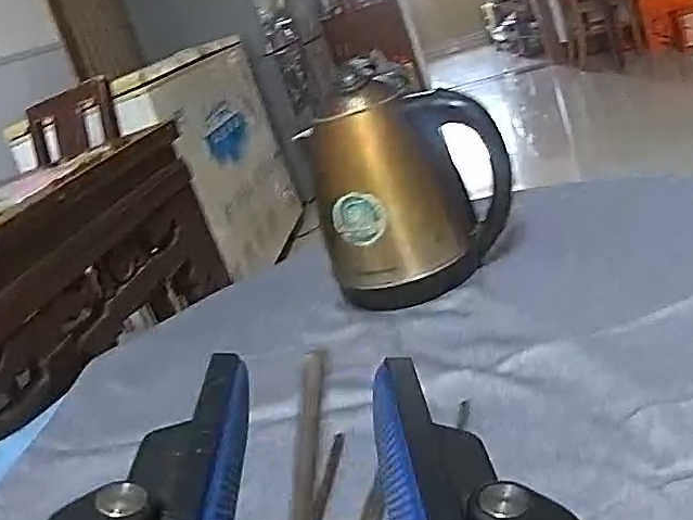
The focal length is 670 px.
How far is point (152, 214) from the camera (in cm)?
104.3
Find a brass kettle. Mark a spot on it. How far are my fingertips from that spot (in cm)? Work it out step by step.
Where the fingertips would meet: pixel (308, 382), depth ≈ 12.9 cm
Brass kettle: pixel (402, 233), depth ≈ 62.6 cm
Ahead = object depth − fingertip depth = 62.6 − 12.9 = 49.7 cm
Right of the fingertips ≈ 9.3 cm
Down from the fingertips ≈ -0.3 cm
Total distance = √(ahead² + right² + down²) = √(49.7² + 9.3² + (-0.3)²) = 50.6 cm
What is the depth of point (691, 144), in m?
2.266
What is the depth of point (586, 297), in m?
0.534
